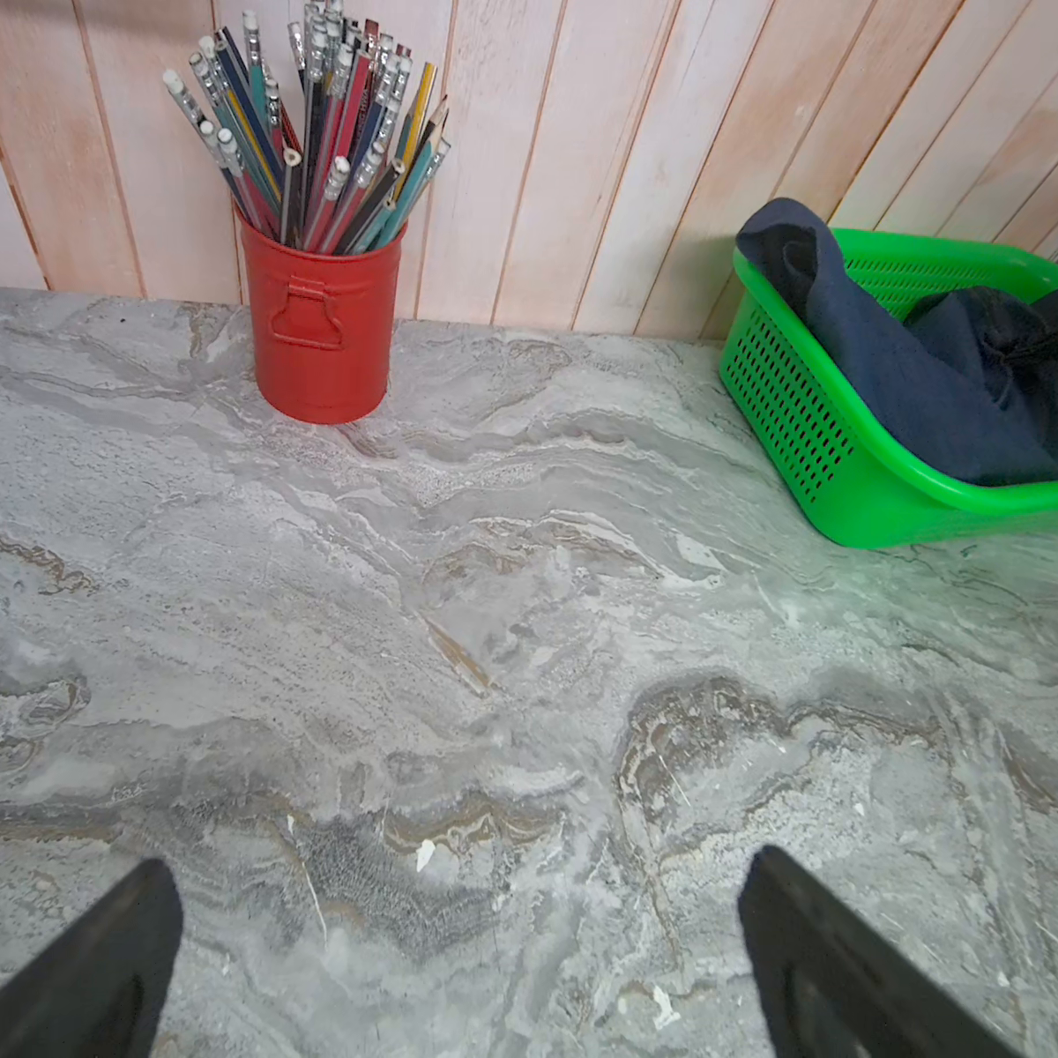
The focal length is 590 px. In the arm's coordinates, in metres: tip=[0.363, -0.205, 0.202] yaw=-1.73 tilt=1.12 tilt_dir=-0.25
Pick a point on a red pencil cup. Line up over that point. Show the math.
Red pencil cup: pixel (320, 299)
Going straight down, the gripper lands at: (370, 975)
Gap right in the image: about -0.056 m
Gap up in the image: about 0.280 m
Image right, in the arm's axes = (cos(yaw), sin(yaw)) = (cos(-1.73), sin(-1.73)) = (-0.159, -0.987)
Image up, in the arm's axes = (-sin(yaw), cos(yaw)) = (0.987, -0.159)
Move = gap right * image right + gap up * image up = -0.056 * (-0.159, -0.987) + 0.280 * (0.987, -0.159) = (0.285, 0.011) m
Goal = tip + move = (0.363, -0.205) + (0.285, 0.011) = (0.648, -0.194) m
Length of the move = sqrt(0.285^2 + 0.011^2) = 0.285 m
Lined up to begin with (within 0.02 m)? 0.285 >= 0.02, so no
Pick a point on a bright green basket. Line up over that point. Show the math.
Bright green basket: pixel (878, 501)
Going straight down, the gripper lands at: (370, 975)
Gap right in the image: about 0.302 m
Gap up in the image: about 0.232 m
Image right, in the arm's axes = (cos(yaw), sin(yaw)) = (cos(-1.73), sin(-1.73)) = (-0.159, -0.987)
Image up, in the arm's axes = (-sin(yaw), cos(yaw)) = (0.987, -0.159)
Move = gap right * image right + gap up * image up = 0.302 * (-0.159, -0.987) + 0.232 * (0.987, -0.159) = (0.181, -0.335) m
Goal = tip + move = (0.363, -0.205) + (0.181, -0.335) = (0.544, -0.540) m
Length of the move = sqrt(0.181^2 + (-0.335)^2) = 0.381 m
Lined up to begin with (within 0.02 m)? 0.381 >= 0.02, so no
